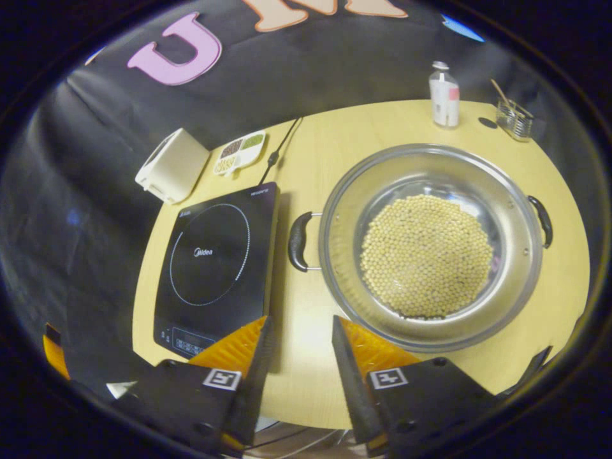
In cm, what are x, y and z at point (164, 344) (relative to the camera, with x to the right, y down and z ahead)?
(-26.8, 24.5, 25.8)

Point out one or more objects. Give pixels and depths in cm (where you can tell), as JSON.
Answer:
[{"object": "pale wooden tabletop", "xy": [334, 146], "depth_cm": 41.0}, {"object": "flat black glass induction cooktop", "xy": [218, 261]}]

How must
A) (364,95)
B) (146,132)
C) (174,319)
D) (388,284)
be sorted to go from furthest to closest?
1. (146,132)
2. (364,95)
3. (174,319)
4. (388,284)

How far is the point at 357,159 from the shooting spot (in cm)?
36.7

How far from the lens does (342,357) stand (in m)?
0.094

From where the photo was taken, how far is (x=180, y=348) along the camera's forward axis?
0.245 m

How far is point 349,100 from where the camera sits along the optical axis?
0.450m

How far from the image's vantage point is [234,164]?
48.6cm

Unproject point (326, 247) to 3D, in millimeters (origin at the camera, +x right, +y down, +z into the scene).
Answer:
(23, 22, 229)

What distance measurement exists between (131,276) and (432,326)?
79.1cm

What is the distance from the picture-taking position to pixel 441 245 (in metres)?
0.233

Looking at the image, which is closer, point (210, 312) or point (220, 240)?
point (210, 312)

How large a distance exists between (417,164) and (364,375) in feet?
0.947

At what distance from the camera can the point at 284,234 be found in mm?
348

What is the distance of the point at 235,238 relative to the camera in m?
0.307

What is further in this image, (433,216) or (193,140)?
(193,140)

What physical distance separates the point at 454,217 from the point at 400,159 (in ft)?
0.410

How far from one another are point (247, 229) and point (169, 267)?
0.205 meters
